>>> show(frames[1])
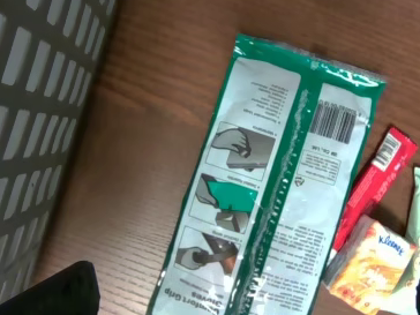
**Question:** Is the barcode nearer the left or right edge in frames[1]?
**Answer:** right

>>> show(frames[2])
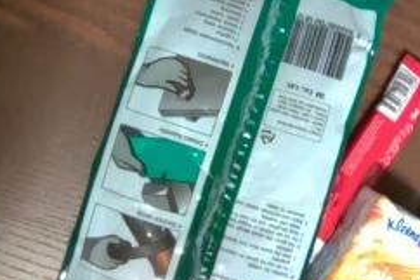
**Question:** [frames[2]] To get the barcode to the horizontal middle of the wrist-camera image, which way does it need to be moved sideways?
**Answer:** left

